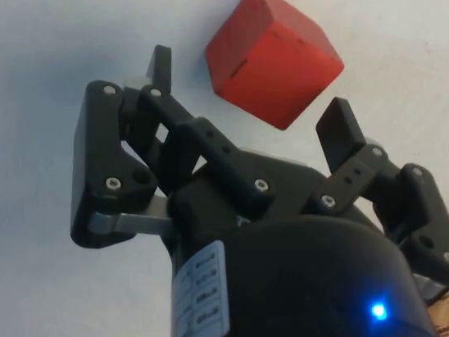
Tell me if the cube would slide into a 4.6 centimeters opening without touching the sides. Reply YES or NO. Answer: NO
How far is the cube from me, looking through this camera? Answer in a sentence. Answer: That's 24.5 centimeters.
